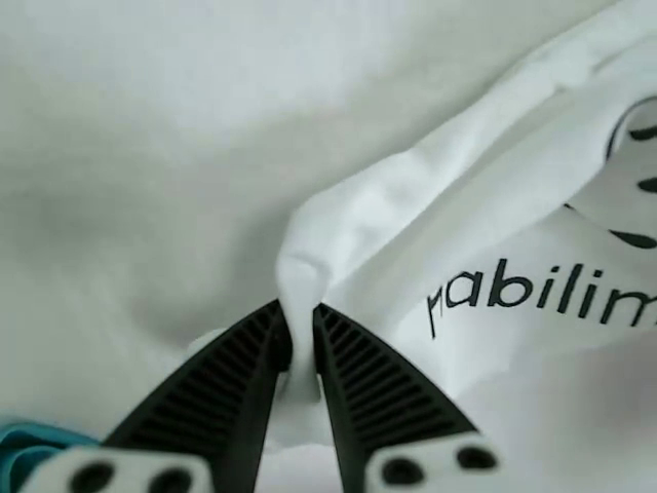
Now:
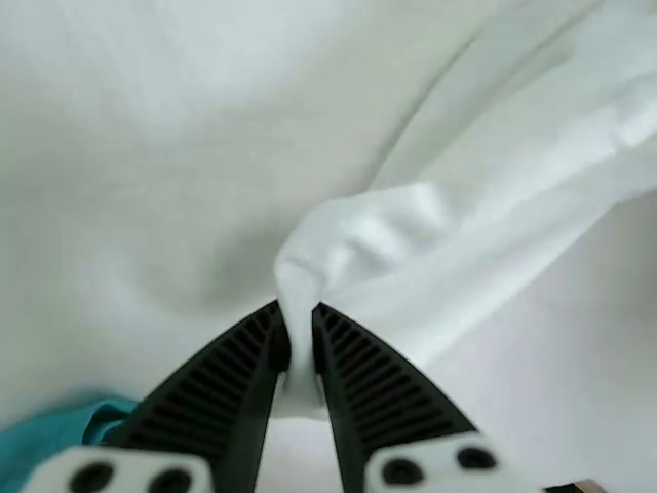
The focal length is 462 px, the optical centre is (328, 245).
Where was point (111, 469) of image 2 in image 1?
on the gripper
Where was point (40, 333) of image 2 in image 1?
out of view
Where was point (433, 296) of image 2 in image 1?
hidden
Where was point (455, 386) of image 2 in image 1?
hidden
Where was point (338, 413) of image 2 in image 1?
on the gripper
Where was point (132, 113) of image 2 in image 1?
out of view
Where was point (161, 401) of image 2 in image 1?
on the gripper
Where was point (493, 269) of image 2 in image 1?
[399, 293]
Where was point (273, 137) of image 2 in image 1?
[148, 158]
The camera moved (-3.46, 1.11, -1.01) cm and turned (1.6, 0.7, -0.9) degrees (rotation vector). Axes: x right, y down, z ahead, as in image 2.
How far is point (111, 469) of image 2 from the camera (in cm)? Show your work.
In image 1: it moves with the camera, so can't triangulate
Depth by eye ≈ 7.1 cm
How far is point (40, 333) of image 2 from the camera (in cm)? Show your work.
In image 1: out of view, so can't triangulate
Depth by eye ≈ 16.8 cm
